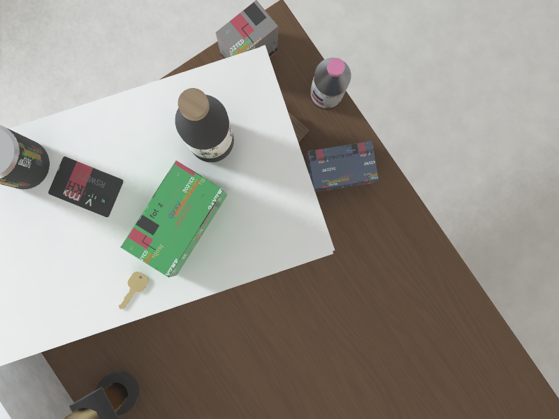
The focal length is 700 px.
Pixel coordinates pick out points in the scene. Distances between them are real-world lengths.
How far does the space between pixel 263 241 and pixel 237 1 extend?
4.641 ft

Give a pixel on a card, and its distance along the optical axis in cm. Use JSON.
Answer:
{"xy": [85, 186], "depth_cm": 92.1}

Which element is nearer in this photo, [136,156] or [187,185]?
[187,185]

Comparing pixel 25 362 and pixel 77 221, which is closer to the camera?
pixel 77 221

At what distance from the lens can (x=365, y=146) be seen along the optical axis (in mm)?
1347

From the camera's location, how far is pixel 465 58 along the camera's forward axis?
2158 mm

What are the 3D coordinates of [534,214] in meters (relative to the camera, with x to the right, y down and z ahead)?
(0.777, 0.016, 2.131)

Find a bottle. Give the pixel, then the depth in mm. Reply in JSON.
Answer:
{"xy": [204, 126], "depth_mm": 748}

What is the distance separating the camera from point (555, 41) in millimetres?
2166

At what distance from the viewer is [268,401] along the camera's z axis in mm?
1380

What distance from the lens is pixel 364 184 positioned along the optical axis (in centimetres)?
139.5

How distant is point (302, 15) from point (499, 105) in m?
0.666

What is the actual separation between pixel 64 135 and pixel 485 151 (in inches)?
59.95

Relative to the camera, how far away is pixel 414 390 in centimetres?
138.7

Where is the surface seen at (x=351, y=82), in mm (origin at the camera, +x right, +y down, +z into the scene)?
(219, -389, 2147)

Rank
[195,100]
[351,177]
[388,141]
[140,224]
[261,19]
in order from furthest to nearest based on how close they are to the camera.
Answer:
[388,141] → [351,177] → [261,19] → [140,224] → [195,100]

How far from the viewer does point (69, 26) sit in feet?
7.028

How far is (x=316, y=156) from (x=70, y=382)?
2.147ft

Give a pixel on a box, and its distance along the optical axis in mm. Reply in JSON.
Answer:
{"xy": [248, 32], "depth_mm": 1256}

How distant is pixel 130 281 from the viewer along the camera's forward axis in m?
0.912
